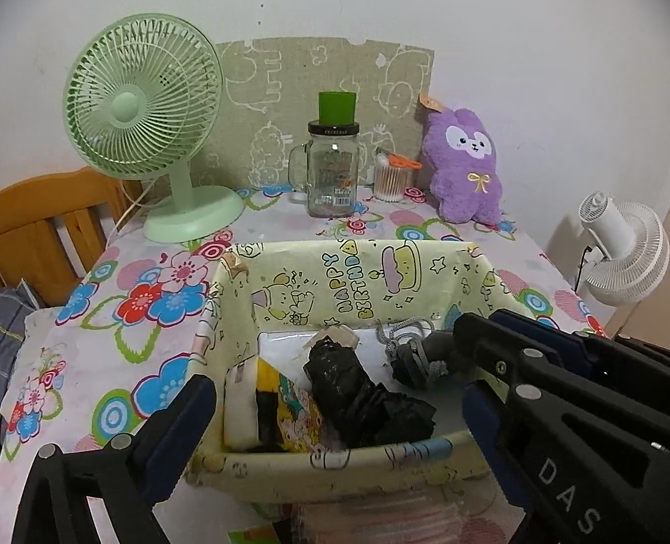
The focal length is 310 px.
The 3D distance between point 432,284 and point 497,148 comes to 484 millimeters.
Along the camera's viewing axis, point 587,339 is 91 millimeters out.
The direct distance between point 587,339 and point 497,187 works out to 437 millimeters.
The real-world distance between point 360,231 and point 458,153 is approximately 214 millimeters.
